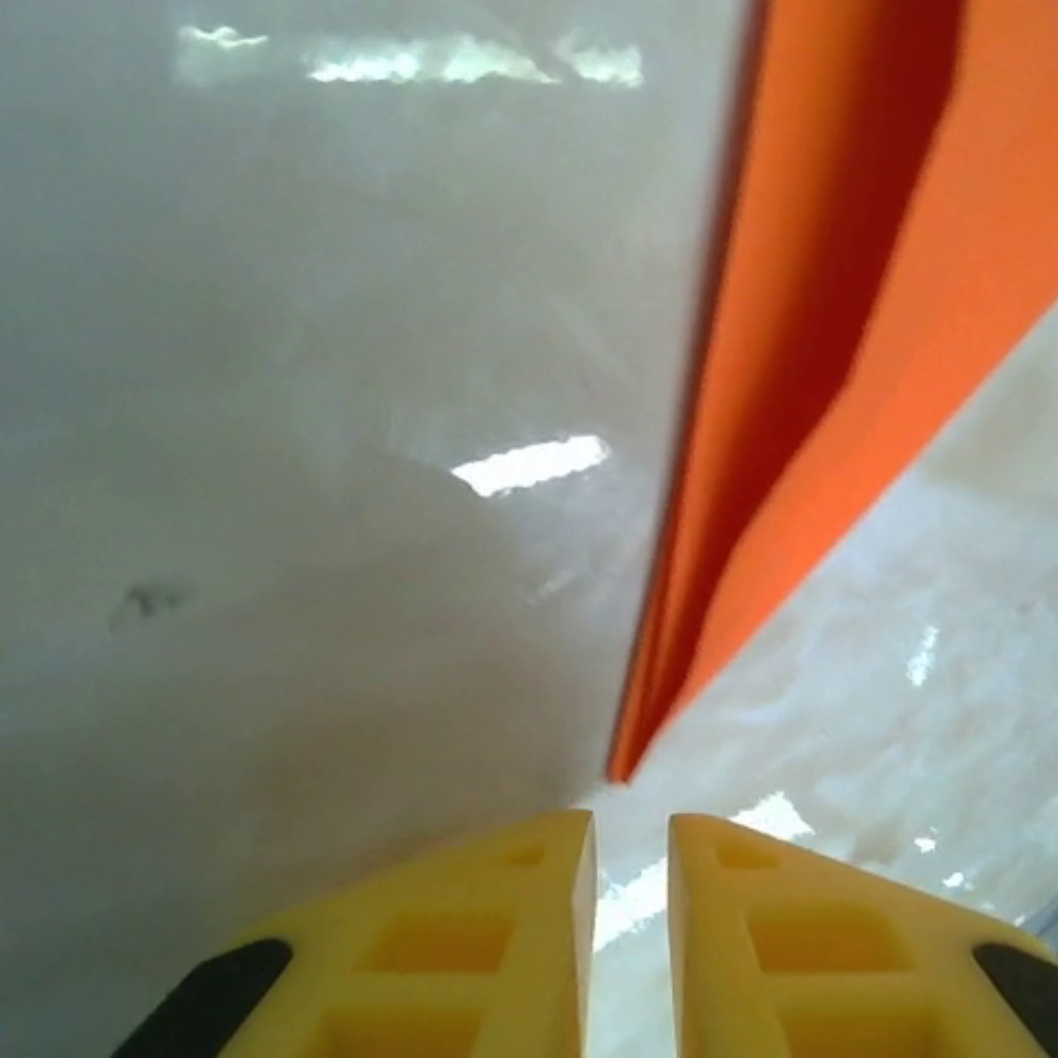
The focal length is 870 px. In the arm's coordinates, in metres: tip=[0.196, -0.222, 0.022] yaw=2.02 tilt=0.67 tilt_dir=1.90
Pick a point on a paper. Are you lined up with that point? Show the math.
Paper: at (884, 285)
Spot straight below the gripper: (584, 800)
Gap right in the image ≈ 0.039 m
Gap up in the image ≈ 0.053 m
Image right, in the arm's axes = (cos(yaw), sin(yaw)) = (cos(2.02), sin(2.02)) = (-0.434, 0.901)
Image up, in the arm's axes = (-sin(yaw), cos(yaw)) = (-0.901, -0.434)
Move = gap right × image right + gap up × image up = 0.039 × (-0.434, 0.901) + 0.053 × (-0.901, -0.434) = (-0.065, 0.012) m
Goal = tip + move = (0.196, -0.222) + (-0.065, 0.012) = (0.131, -0.210) m
Distance to move = √((-0.065)² + 0.012²) = 0.066 m
Lined up (within 0.02 m)? 0.066 ≥ 0.02, so no
